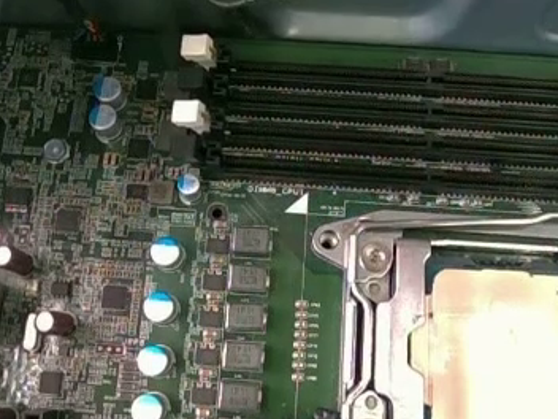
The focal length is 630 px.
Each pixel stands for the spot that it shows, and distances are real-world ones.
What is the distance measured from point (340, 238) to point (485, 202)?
44 mm

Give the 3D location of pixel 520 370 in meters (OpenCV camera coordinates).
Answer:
(0.063, 0.042, 0.164)

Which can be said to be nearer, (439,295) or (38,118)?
(439,295)

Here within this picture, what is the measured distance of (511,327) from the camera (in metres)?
0.167

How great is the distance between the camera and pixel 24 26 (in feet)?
0.647

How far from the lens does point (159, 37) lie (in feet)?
0.646

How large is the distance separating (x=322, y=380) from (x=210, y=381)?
0.100 feet

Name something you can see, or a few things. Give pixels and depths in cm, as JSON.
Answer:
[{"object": "motherboard", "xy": [78, 291], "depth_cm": 17.7}, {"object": "cpu", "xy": [504, 354], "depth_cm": 16.5}]

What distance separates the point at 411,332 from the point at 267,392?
0.138 ft

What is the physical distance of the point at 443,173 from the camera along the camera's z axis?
18.3 cm

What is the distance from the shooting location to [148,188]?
0.602 ft

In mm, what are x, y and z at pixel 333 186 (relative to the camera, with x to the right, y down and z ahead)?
(16, -7, 185)

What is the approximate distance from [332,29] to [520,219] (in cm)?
8.0

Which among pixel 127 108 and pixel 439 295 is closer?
pixel 439 295

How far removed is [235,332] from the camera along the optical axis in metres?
0.172

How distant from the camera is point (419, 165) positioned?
185 mm

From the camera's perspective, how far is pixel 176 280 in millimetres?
177
